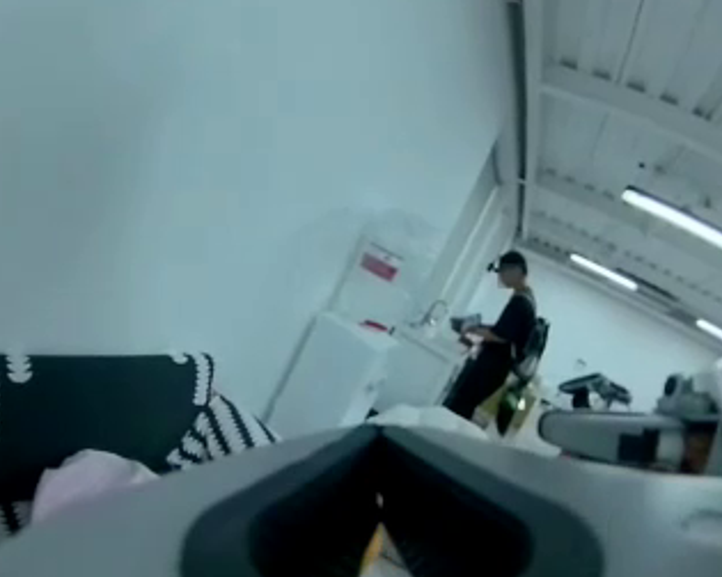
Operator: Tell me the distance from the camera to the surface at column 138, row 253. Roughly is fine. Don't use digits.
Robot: Seventy-three centimetres
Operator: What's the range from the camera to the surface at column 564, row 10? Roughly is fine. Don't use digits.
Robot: One hundred sixty-two centimetres
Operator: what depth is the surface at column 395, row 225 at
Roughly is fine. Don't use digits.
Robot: One hundred forty-three centimetres
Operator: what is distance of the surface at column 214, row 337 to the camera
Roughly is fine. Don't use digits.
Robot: One hundred eight centimetres
